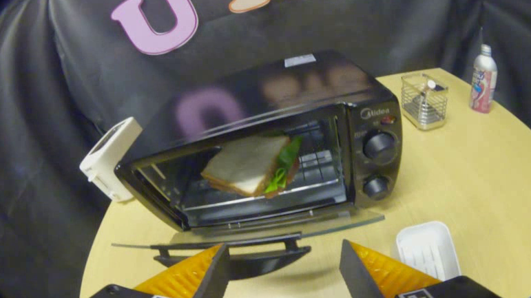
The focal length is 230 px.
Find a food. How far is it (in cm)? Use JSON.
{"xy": [250, 170], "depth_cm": 29.2}
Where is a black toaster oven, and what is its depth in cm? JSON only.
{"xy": [308, 96], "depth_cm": 21.7}
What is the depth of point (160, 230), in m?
0.37
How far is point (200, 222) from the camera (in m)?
0.33
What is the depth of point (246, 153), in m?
0.32
